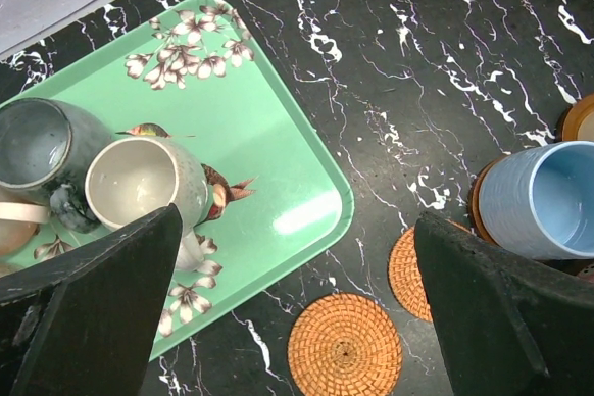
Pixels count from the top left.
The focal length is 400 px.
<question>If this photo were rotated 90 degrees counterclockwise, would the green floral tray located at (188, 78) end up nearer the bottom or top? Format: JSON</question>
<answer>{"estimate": "bottom"}</answer>
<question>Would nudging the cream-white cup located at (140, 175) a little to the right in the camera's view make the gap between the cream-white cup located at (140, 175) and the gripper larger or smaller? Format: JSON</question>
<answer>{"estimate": "smaller"}</answer>
